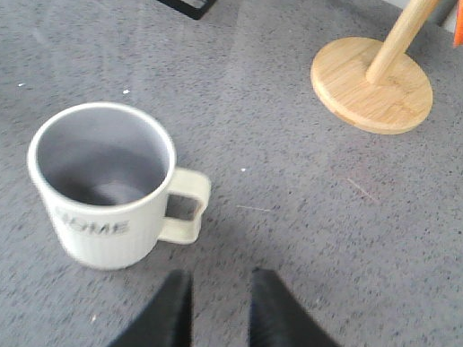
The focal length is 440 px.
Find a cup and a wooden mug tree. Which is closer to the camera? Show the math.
Cup: at (104, 174), depth ≈ 34.6 cm
Wooden mug tree: at (365, 80), depth ≈ 48.1 cm
Comparison: 34.6 < 48.1
Closer: cup
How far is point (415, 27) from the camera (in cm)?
42.2
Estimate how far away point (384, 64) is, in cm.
46.2
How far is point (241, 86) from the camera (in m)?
0.46
